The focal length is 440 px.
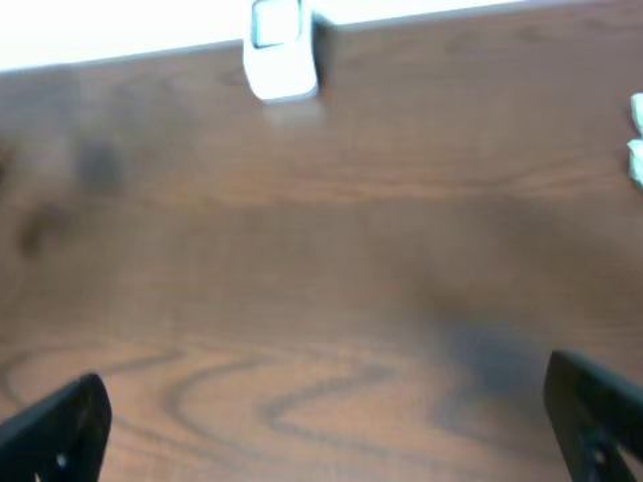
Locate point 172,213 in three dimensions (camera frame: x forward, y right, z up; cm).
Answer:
(51.7, -17.9, 3.3)

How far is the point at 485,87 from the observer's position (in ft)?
1.705

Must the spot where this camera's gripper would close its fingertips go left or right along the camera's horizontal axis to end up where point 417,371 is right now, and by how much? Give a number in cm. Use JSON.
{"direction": "right", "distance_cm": 8.0}

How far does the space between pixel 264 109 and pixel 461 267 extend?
345 mm

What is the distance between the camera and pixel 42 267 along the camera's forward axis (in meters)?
0.514

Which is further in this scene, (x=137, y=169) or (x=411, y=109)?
(x=137, y=169)

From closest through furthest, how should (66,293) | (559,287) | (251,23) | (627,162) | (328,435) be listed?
(328,435), (559,287), (627,162), (66,293), (251,23)

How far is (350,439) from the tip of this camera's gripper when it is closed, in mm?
273

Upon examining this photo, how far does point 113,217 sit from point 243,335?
0.254 m

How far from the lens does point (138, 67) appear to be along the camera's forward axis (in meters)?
0.726

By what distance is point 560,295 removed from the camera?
366 millimetres

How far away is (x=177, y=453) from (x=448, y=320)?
10.01 inches

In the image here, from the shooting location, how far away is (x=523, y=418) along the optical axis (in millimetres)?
322

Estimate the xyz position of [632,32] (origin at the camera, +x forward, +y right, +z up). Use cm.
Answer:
(51.8, 37.0, 24.7)

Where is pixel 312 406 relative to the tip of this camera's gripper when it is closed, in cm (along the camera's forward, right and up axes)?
(26.4, -0.5, -10.2)

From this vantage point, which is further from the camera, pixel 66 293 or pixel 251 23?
pixel 251 23

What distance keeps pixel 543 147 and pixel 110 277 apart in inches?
19.25

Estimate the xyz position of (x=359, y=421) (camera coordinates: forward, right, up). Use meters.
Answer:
(0.344, 0.030, -0.143)

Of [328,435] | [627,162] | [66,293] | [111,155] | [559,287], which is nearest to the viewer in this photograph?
[328,435]

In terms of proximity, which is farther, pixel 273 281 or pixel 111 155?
pixel 111 155

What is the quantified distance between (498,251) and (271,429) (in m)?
0.254

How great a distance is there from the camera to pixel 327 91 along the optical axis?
579 mm

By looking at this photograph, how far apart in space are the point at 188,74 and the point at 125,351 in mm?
451

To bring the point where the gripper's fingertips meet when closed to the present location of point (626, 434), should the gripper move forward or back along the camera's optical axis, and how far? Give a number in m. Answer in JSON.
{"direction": "back", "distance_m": 0.024}

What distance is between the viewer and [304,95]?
22.97 inches

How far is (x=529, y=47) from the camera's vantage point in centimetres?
54.2

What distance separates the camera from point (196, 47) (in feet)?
2.352
